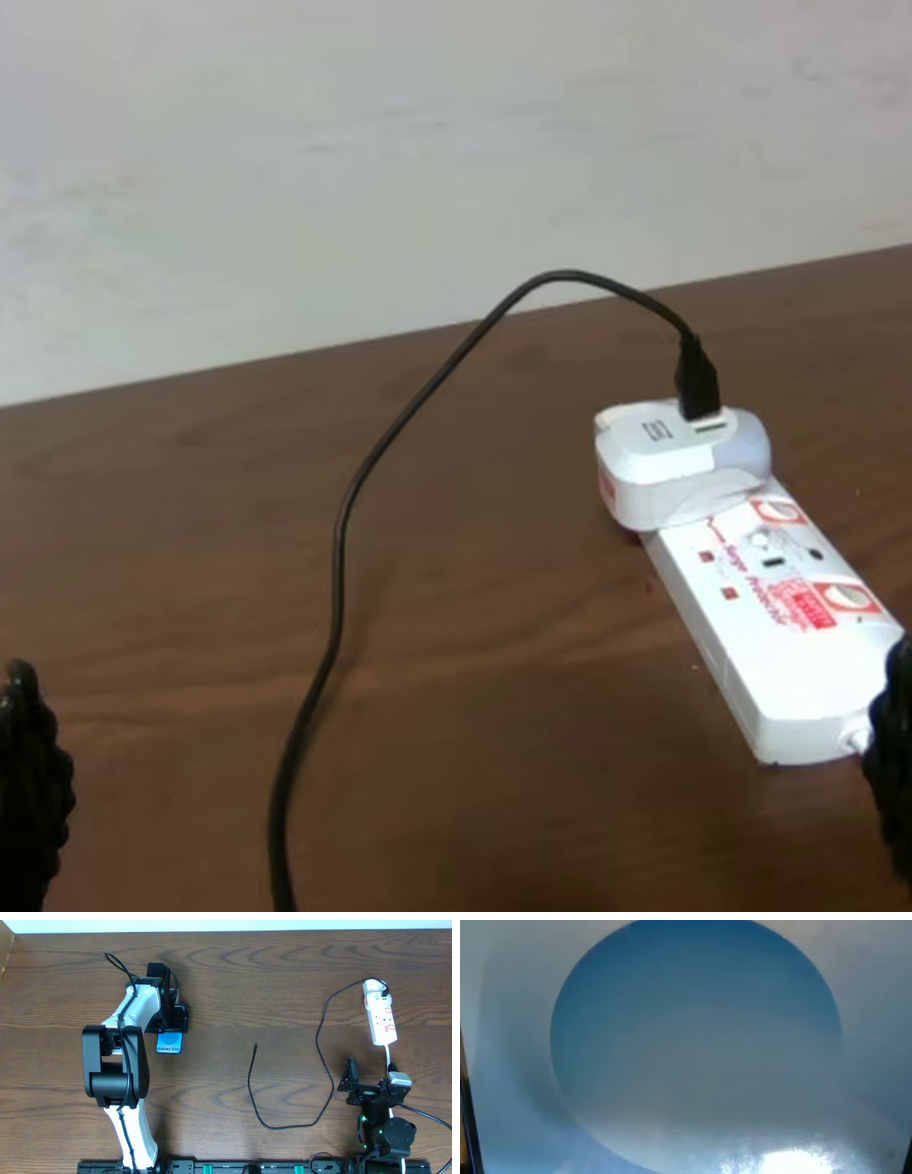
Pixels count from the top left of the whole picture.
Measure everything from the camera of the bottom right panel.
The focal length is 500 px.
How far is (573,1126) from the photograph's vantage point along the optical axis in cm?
8.0

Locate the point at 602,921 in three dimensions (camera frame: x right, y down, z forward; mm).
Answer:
(-11, -17, 66)

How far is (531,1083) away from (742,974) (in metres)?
0.036

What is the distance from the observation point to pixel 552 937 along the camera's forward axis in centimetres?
6.7

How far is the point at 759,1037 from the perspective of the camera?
73 mm

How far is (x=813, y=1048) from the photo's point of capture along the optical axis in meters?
0.074

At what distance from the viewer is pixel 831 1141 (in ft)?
0.267

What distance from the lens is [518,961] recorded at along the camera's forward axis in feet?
0.225

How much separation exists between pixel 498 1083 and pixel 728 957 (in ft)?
0.132

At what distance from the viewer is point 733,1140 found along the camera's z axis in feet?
0.266

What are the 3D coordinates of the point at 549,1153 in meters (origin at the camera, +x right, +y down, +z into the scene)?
(-0.022, 0.017, 0.082)

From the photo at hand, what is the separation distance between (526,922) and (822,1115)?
53 millimetres

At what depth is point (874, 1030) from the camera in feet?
0.239

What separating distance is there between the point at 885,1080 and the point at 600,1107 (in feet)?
0.146
